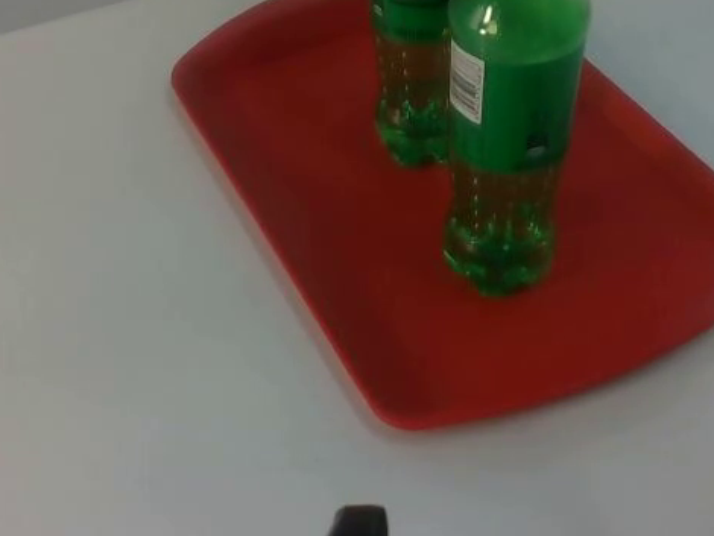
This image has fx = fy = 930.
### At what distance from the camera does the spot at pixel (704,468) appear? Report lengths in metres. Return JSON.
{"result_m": 0.435}

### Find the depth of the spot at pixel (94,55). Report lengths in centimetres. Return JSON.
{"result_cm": 69.0}

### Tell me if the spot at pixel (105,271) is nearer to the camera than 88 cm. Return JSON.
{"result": true}

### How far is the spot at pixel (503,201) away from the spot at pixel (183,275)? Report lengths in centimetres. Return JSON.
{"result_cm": 19.1}

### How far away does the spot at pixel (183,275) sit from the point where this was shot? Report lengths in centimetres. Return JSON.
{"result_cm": 53.7}

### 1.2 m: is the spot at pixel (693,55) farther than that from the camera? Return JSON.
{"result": false}

